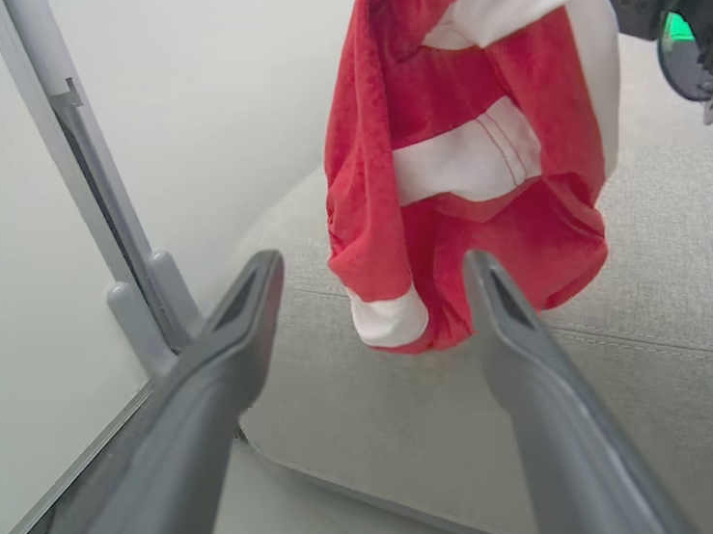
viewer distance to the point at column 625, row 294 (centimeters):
29.5
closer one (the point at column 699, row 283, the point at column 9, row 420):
point at column 699, row 283
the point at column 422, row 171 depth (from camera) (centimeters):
19.4
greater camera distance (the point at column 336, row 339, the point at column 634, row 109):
point at column 634, row 109
